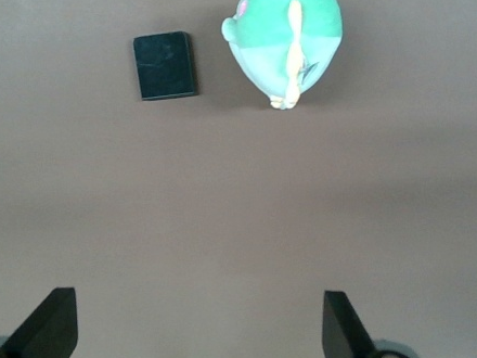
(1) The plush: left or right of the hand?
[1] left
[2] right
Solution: [2] right
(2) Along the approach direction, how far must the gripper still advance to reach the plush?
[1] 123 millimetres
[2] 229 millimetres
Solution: [2] 229 millimetres
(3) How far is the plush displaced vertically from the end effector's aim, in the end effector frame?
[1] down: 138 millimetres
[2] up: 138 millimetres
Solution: [2] up: 138 millimetres
